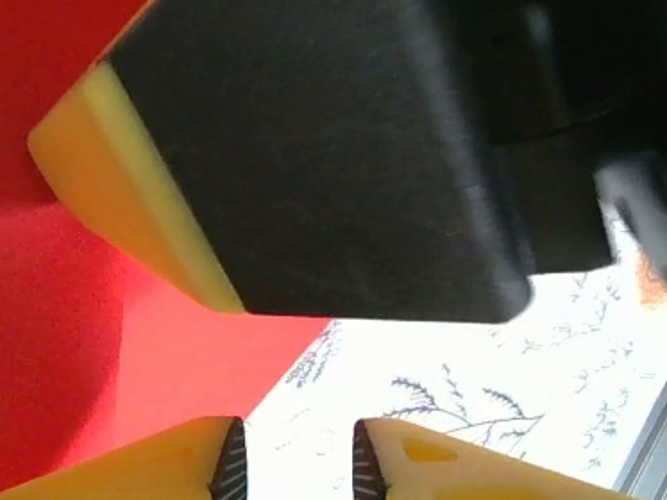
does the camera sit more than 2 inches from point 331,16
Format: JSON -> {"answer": true}
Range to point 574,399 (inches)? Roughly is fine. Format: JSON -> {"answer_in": 10}
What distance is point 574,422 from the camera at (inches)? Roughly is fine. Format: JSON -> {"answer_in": 10}
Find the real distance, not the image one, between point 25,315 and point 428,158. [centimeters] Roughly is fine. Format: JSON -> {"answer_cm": 7}
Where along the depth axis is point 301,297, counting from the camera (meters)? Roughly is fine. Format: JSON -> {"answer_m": 0.09}
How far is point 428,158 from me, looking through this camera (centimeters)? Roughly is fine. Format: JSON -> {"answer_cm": 7}
